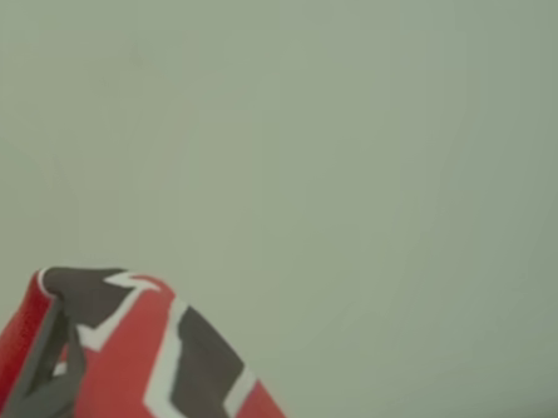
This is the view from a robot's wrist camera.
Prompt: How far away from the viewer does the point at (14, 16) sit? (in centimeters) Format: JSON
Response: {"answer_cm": 42.3}

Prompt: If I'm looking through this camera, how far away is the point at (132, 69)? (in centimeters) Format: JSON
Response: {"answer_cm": 46.9}

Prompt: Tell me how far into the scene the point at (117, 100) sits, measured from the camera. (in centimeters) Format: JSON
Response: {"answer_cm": 46.6}

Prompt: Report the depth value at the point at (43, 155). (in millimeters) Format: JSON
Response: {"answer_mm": 447}

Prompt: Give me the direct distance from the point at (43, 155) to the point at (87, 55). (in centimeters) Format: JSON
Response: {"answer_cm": 8.1}

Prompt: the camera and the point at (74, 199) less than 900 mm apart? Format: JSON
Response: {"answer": true}

